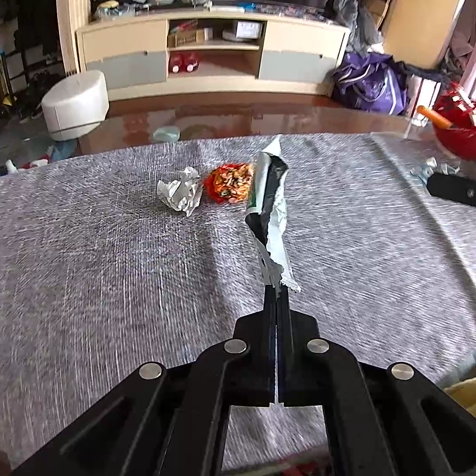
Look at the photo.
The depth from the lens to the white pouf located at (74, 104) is 761 millimeters.
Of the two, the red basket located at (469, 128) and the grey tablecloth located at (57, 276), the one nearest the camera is the grey tablecloth.
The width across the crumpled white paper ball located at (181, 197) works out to 47 millimeters.
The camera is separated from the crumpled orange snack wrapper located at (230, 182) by 282 millimeters.
